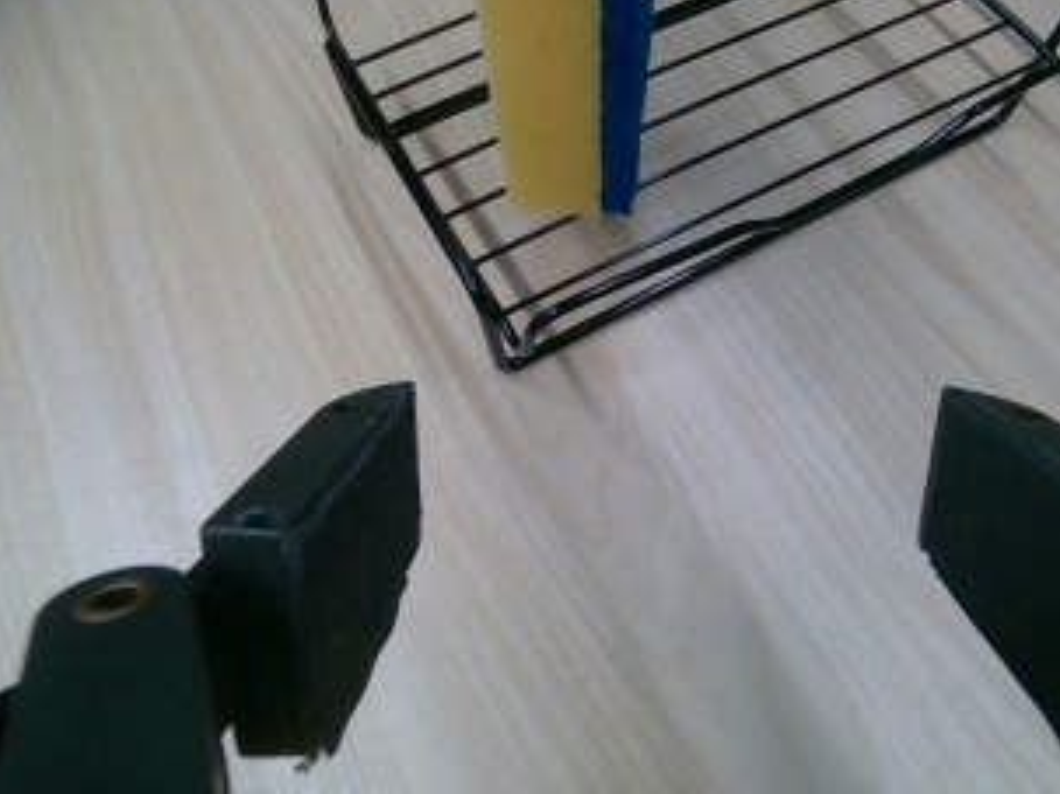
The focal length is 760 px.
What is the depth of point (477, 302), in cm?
19.1
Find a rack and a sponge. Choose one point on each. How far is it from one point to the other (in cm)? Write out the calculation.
Rack: at (774, 138), depth ≈ 26.8 cm
Sponge: at (564, 5), depth ≈ 14.9 cm
Gap in the image plane ≈ 7.0 cm
Depth gap = 26.8 − 14.9 = 11.9 cm
Total distance = √(gap in the image plane² + depth gap²) = √(7.0² + 11.9²) = 13.8 cm
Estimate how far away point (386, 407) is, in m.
0.091
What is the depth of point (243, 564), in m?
0.066
